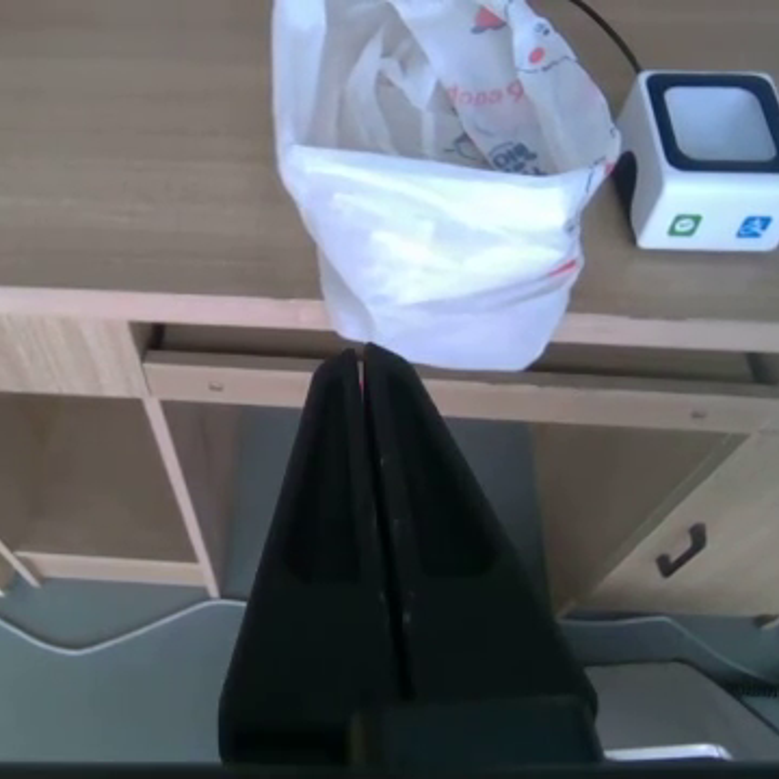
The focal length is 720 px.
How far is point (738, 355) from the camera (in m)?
0.564
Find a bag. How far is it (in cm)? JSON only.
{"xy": [451, 141], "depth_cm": 55.0}
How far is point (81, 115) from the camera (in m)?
0.577
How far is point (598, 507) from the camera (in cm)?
89.5
